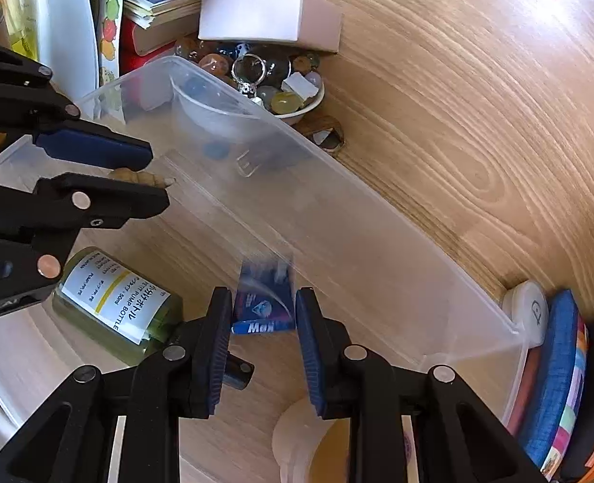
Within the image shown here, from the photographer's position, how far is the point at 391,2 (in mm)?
142

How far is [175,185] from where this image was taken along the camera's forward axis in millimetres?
179

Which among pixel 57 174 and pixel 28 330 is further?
pixel 57 174

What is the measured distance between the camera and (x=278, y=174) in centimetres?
15.4

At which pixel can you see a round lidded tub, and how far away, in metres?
[328,462], 0.080 metres

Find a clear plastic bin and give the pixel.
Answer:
(361, 213)

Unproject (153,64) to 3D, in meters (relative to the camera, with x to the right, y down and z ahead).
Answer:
(-0.074, -0.095, 0.124)

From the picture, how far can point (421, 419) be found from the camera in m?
0.067

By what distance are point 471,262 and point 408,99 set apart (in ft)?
0.506

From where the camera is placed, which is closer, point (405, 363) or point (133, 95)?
point (133, 95)

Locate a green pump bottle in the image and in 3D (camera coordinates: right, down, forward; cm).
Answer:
[117,304], at (-7.0, 2.6, 10.0)

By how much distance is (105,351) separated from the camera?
12.5 cm

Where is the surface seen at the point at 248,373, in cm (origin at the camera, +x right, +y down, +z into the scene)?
(-2.0, 5.8, 12.1)

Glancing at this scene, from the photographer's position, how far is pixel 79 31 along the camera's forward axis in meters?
0.123

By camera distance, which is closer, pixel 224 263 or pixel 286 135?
pixel 286 135

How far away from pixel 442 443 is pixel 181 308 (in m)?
0.112

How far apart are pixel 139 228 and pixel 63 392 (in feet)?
0.415

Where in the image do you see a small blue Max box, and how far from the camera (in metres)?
(263, 299), 0.123 metres

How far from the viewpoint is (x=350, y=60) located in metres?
0.190

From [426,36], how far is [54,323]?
0.290m

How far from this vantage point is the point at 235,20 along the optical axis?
5.29 inches
